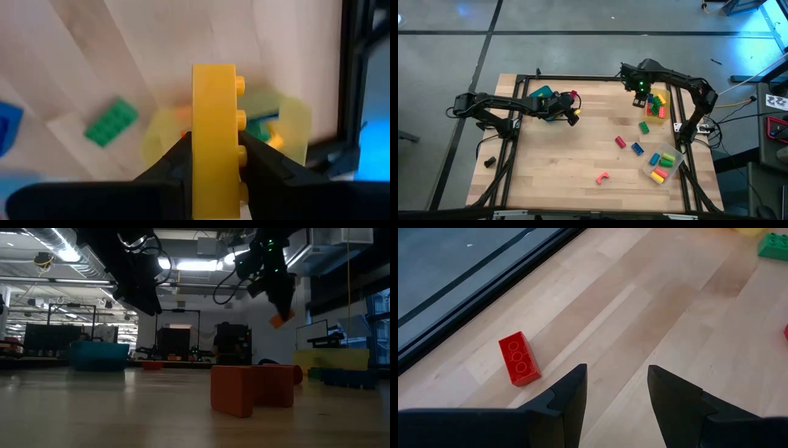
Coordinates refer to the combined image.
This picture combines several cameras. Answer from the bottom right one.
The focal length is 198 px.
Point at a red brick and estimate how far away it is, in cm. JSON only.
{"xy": [519, 358], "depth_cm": 24.7}
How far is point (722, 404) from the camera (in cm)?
6.3
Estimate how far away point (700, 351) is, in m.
0.26
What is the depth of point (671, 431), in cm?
7.8
